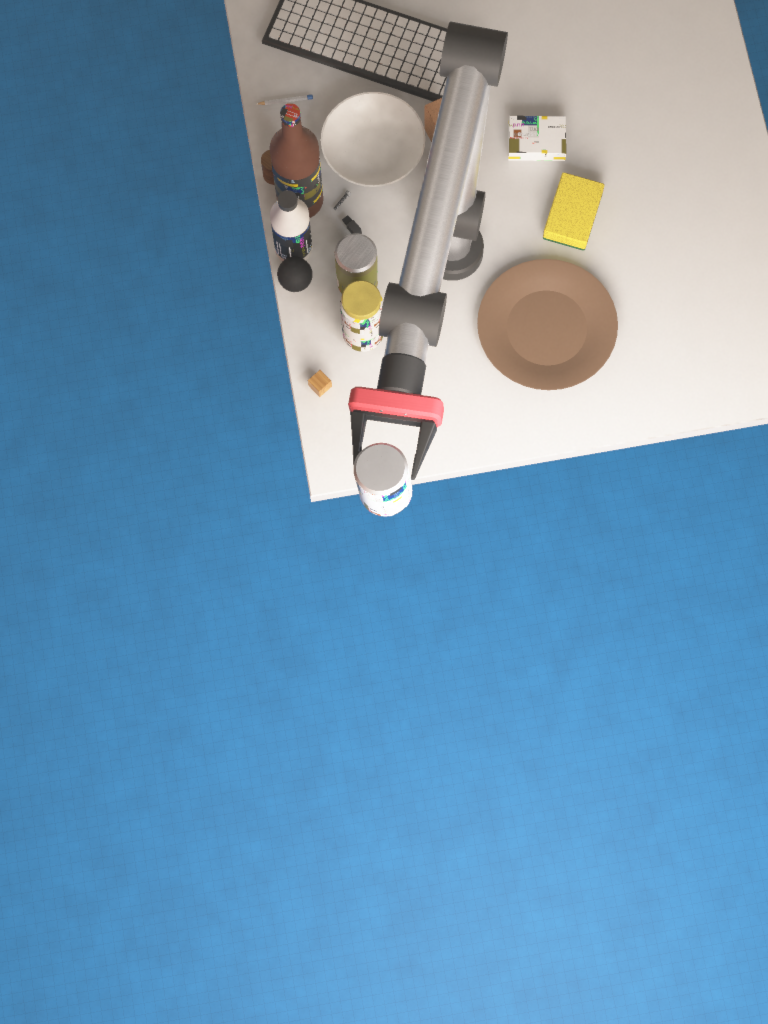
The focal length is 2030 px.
**Is the distance from the camera to the surface at (526, 966) greater than the distance to the jar near (361, 315)?**
Yes

**Give the depth of the can near (383, 479) relative to the camera. Answer in a sentence.**
The camera is 2.73 metres from the can near (383, 479).

**distance camera the box near (537, 138)
Answer in a sentence.**
I'd say 3.31 metres.

